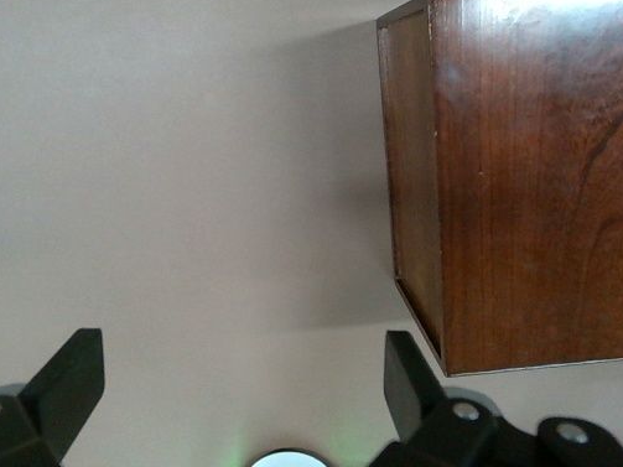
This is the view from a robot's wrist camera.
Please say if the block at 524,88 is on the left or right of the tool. Right.
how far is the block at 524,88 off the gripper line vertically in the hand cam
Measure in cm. Up 11.3 cm.
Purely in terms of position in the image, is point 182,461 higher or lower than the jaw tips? Lower.
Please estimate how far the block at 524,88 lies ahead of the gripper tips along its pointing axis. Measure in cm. 23.8 cm.
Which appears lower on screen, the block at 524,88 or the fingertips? The fingertips.
